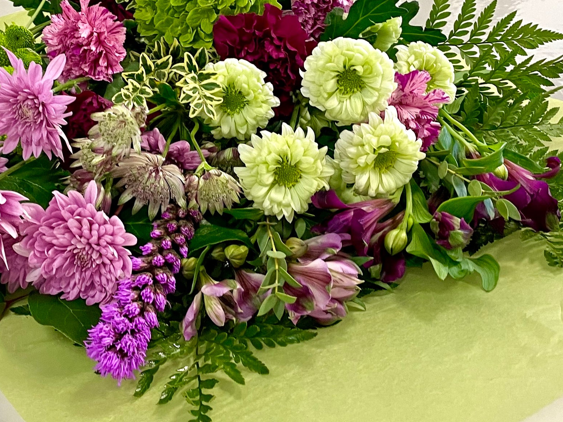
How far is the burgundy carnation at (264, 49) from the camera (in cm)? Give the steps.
Edges: (214, 23), (293, 107)
Physical size ≈ 8.4 cm
Size in pixels = √((293 - 214)² + (107 - 23)²) = 115 px
Focal length ≈ 770 px
Distance = focal length × physical size / size in pixels = 770 × 8.4 / 115 = 56.2 cm
